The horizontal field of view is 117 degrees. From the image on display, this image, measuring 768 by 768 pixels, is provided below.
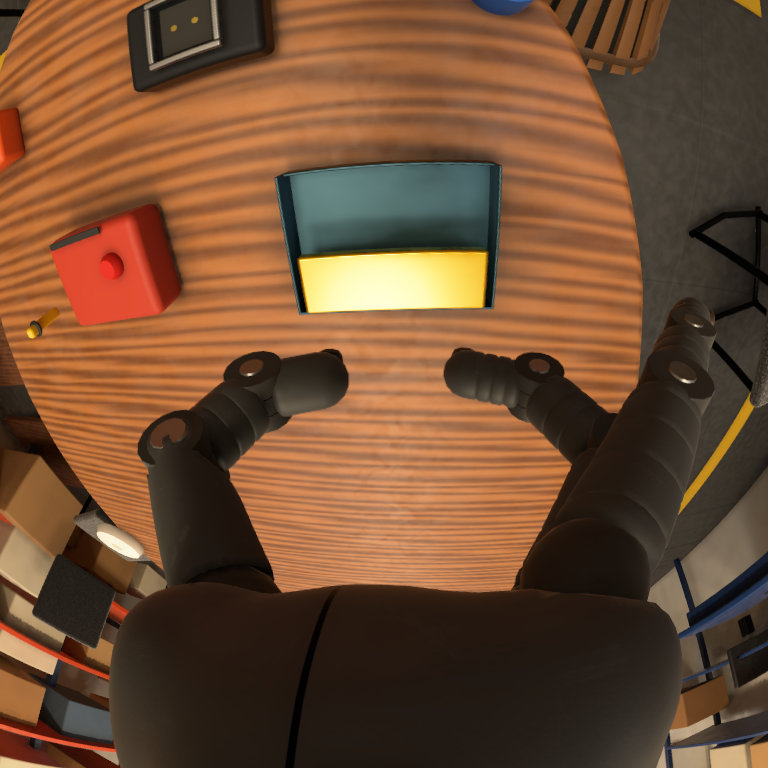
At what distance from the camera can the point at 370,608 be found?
0.112 ft

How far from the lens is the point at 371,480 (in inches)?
21.81

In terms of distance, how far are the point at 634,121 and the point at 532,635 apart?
131.7cm

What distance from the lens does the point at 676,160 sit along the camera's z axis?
79.7cm

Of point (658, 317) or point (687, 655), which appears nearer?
point (658, 317)

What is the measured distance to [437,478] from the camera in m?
0.544

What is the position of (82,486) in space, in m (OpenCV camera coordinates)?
(-2.243, 0.762, 2.093)

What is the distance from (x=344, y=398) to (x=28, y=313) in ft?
1.691

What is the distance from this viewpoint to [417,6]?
0.191 metres

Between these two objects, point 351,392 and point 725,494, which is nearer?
point 351,392

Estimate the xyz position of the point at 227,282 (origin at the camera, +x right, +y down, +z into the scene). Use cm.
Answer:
(-16.4, -10.6, 36.1)

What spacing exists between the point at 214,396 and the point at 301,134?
0.275 metres

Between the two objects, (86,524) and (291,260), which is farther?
(86,524)

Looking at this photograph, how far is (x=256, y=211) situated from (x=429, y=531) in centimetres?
58.1

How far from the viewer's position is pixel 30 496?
1.387 metres

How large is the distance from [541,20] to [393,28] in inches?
4.92

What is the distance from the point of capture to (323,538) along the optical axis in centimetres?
68.6

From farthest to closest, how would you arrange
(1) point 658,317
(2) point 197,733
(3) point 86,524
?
(3) point 86,524 > (1) point 658,317 > (2) point 197,733

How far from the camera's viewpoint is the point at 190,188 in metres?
0.296

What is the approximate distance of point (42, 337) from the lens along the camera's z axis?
412 mm

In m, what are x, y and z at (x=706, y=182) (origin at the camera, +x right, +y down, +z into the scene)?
(1.102, -0.688, 0.813)

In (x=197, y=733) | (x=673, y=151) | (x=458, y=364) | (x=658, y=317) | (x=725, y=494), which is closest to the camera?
(x=197, y=733)

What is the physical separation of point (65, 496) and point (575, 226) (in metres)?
2.690
